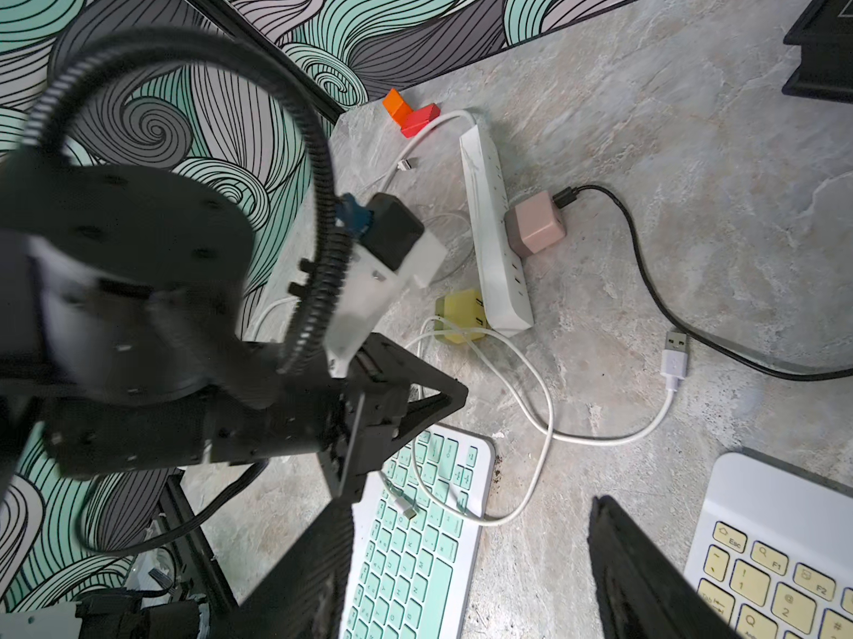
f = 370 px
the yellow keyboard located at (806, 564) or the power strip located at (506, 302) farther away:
the power strip
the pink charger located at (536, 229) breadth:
48mm
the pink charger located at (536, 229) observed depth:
318mm
